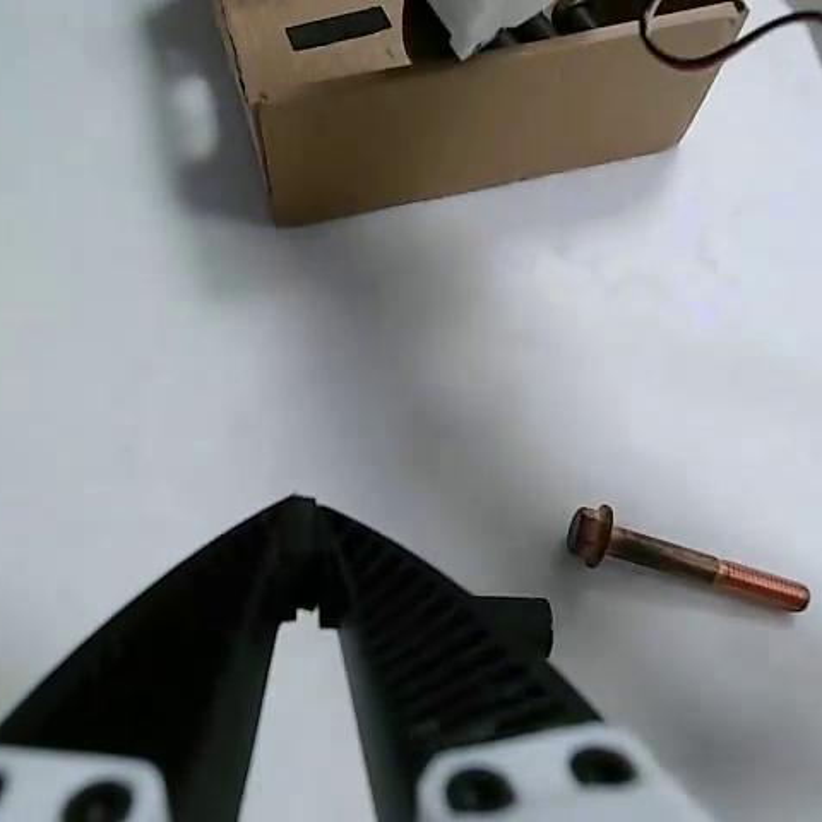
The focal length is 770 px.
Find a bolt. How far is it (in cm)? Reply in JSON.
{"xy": [684, 562], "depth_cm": 24.2}
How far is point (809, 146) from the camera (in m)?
0.345
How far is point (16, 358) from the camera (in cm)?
29.7
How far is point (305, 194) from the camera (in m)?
0.312
